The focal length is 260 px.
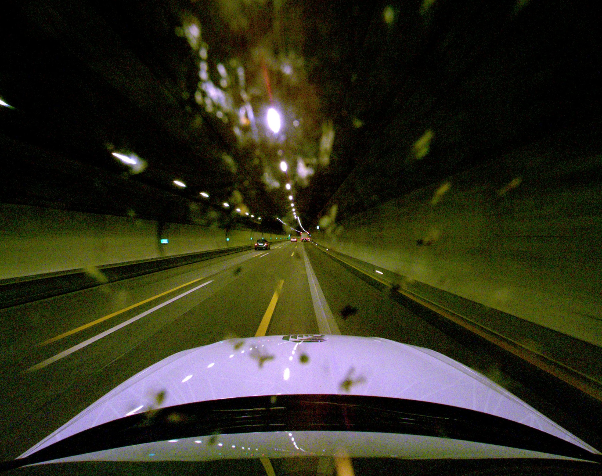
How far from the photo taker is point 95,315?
534 cm

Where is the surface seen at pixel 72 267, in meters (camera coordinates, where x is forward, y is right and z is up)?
(13.12, -11.58, -1.47)

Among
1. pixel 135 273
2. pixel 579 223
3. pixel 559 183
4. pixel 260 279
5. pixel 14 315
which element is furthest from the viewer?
pixel 135 273

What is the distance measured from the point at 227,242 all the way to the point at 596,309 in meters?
41.6

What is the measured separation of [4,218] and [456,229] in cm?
1615

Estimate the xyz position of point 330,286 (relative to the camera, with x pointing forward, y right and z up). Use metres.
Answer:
(8.21, 0.91, -1.49)

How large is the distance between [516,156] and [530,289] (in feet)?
7.61

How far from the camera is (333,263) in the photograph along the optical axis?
15.3 metres

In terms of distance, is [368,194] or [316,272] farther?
[368,194]

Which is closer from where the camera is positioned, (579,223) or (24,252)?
(579,223)

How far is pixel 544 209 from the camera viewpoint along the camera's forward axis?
4.35m

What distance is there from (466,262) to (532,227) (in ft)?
5.94

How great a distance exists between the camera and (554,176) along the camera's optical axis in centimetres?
412

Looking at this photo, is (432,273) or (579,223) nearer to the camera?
(579,223)

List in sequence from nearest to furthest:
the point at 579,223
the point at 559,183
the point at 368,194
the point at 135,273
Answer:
the point at 579,223 → the point at 559,183 → the point at 135,273 → the point at 368,194

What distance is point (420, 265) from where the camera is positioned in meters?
8.43

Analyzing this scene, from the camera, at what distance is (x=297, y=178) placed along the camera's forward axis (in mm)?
15978

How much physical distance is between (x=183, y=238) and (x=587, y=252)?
27.7 m

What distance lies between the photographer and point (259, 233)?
75.0 m

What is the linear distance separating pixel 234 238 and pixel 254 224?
1398cm

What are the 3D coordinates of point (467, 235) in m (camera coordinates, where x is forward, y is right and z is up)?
(6.32, 4.01, 0.06)

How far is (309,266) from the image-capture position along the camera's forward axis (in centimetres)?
1388

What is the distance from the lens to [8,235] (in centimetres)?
1045
